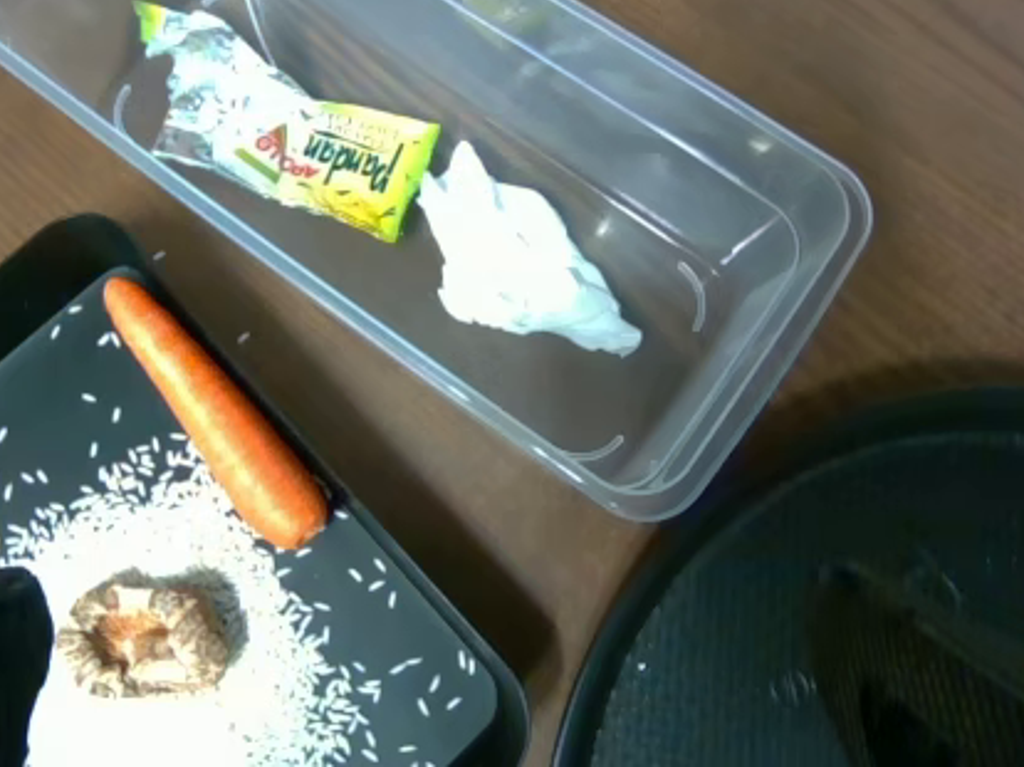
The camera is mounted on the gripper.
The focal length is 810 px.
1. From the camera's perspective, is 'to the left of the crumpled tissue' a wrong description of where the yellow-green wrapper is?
no
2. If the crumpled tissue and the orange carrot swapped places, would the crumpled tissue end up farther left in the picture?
yes
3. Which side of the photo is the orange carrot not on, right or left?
right
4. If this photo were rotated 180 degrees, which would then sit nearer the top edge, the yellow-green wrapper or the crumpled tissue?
the crumpled tissue
